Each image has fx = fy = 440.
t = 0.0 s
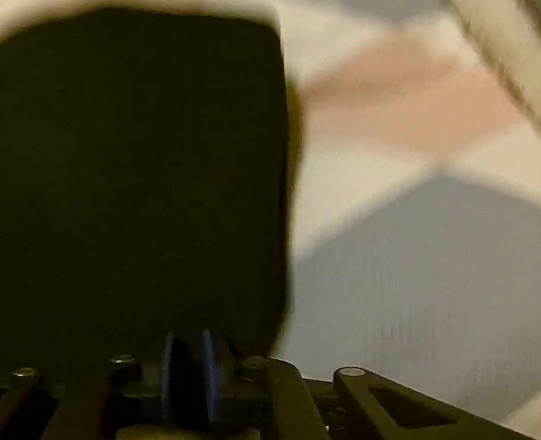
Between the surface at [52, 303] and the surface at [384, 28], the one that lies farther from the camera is the surface at [384, 28].
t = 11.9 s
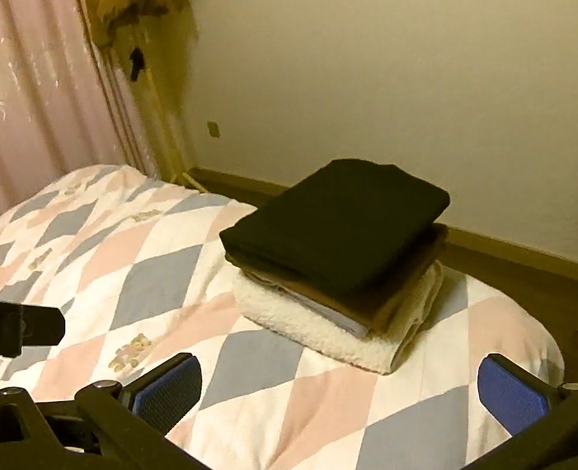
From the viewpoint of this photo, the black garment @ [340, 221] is 58.3 centimeters away.
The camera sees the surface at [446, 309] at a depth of 61.6 centimeters.
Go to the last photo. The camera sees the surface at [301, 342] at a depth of 63.8 centimeters.
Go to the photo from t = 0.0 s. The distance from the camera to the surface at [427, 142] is 23.4 centimeters.
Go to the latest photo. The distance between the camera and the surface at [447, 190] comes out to 158.5 centimeters.
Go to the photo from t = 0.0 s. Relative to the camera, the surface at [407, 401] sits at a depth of 8.1 centimeters.
